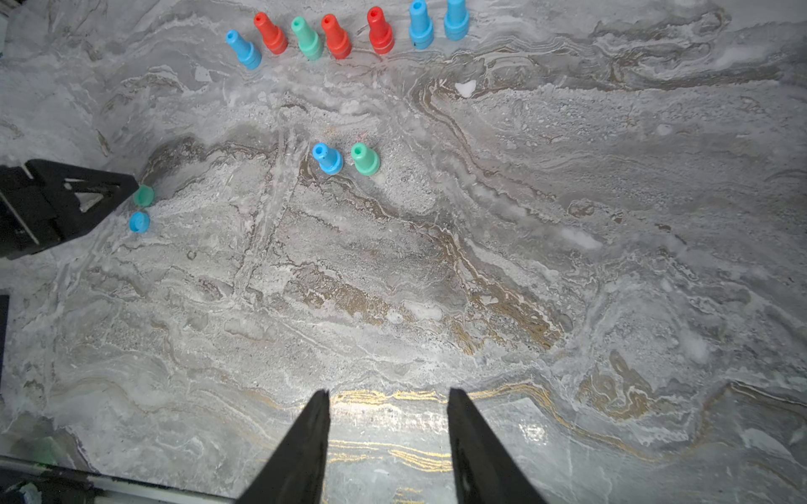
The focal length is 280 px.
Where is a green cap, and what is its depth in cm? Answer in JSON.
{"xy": [365, 158], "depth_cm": 28.3}
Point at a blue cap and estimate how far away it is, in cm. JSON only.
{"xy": [326, 154], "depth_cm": 29.0}
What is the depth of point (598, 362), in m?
0.24
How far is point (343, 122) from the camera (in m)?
0.33
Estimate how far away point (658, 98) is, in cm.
25.3
